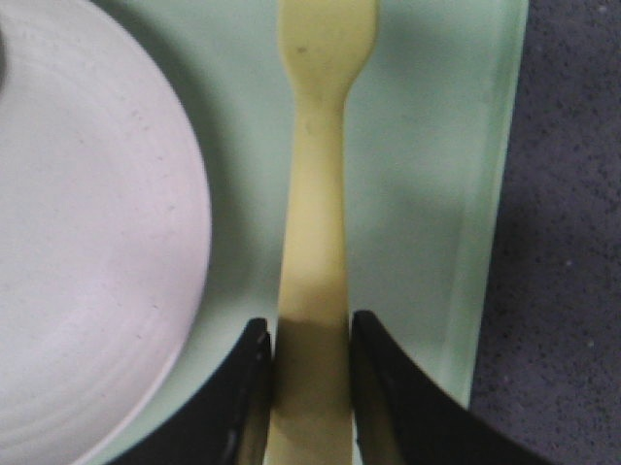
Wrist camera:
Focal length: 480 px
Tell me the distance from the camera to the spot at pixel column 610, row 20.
Approximately 20.8 centimeters

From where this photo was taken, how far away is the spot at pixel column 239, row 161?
Approximately 19.6 centimeters

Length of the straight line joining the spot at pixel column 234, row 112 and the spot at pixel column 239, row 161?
Approximately 2.0 centimeters

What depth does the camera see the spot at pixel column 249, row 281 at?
Approximately 19.8 centimeters

